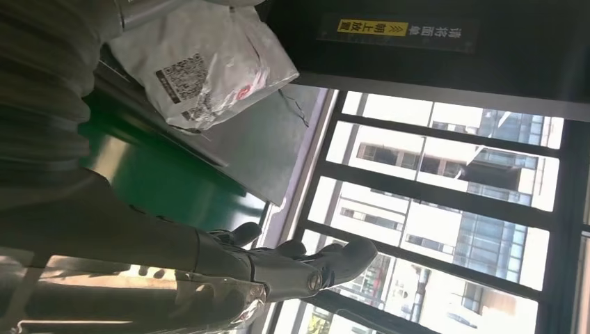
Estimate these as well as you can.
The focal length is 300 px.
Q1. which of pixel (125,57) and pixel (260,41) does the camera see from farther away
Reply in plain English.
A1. Pixel (260,41) is farther.

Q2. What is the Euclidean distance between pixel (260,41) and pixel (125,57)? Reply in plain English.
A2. About 12.6 centimeters apart.

